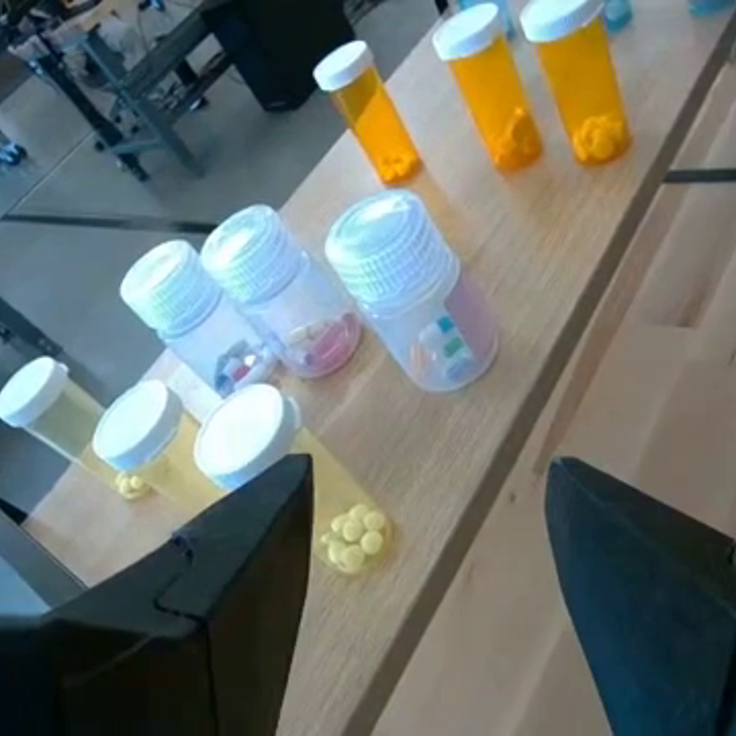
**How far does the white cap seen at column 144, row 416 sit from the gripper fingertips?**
That's about 0.104 metres.

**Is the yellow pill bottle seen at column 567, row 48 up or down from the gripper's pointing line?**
It's up.

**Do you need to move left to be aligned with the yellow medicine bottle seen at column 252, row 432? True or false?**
true

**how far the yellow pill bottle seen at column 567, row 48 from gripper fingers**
approx 0.182 metres

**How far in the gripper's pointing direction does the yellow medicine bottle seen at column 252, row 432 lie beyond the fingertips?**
Close to 0.044 metres.

